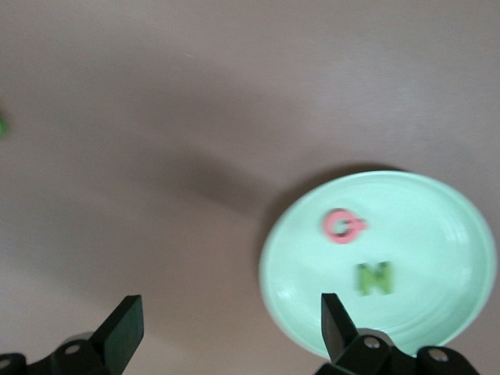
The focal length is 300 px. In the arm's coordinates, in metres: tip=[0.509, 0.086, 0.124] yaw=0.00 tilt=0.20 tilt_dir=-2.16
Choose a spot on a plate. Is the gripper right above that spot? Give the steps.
Plate: at (393, 241)
Going straight down, the gripper lands at: (254, 213)
Error right in the picture ≈ 0.129 m
Error up in the picture ≈ -0.022 m
Picture right, in the arm's axes = (cos(yaw), sin(yaw)) = (cos(0.00), sin(0.00)) = (1.000, 0.000)
Picture up, in the arm's axes = (-sin(yaw), cos(yaw)) = (0.000, 1.000)
Move = error right · picture right + error up · picture up = 0.129 · (1.000, 0.000) + (-0.022) · (0.000, 1.000) = (0.129, -0.022) m
Target = tip + move = (0.509, 0.086) + (0.129, -0.022) = (0.638, 0.064) m
Distance to move = √(0.129² + (-0.022)²) = 0.131 m
Lined up (within 0.02 m)? 0.131 ≥ 0.02, so no
